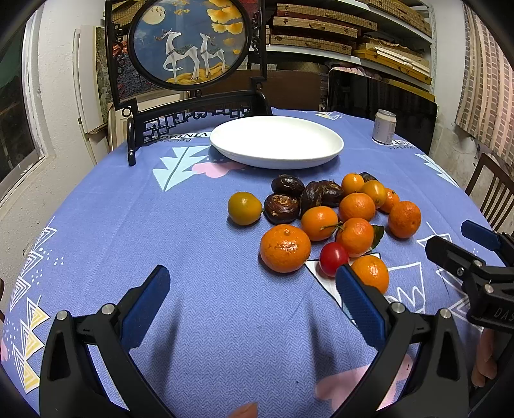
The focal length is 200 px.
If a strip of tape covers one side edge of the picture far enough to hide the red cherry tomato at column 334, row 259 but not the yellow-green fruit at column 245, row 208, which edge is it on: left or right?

right

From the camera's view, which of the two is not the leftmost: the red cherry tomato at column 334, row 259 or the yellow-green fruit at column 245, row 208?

the red cherry tomato

